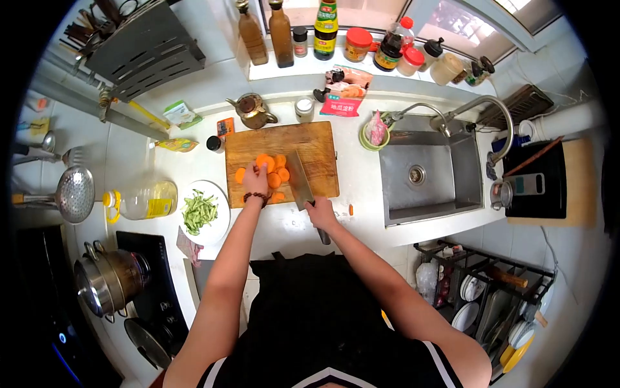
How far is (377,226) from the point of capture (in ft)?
2.275

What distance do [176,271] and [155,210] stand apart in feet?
1.067

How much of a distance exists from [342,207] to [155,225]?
0.821 metres

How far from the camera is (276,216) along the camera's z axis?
69.9 centimetres

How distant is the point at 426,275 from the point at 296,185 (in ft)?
3.961

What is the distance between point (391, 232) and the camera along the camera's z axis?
2.307ft

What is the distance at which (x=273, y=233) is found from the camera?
26.67 inches

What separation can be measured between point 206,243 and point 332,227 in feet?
1.669

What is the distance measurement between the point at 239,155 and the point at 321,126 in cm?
31.0

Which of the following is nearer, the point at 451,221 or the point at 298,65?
the point at 298,65

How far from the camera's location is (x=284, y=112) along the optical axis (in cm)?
70.5

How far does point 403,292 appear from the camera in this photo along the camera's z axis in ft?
1.090

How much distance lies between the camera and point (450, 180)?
0.918 meters

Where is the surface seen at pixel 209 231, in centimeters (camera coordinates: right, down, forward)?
(-39.7, 15.8, 66.6)

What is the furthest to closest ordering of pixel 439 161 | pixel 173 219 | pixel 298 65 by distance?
1. pixel 439 161
2. pixel 173 219
3. pixel 298 65

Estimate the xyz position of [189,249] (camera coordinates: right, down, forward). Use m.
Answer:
(-0.499, 0.240, 0.653)

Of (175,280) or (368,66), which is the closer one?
(368,66)

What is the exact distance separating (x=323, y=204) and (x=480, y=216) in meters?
0.747

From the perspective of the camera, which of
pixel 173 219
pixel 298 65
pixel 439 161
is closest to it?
pixel 298 65

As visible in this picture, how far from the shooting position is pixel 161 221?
65.7cm

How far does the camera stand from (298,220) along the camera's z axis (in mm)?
690

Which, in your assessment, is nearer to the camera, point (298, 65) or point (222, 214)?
point (298, 65)

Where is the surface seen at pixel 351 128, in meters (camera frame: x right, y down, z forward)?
(0.137, -0.227, 0.702)
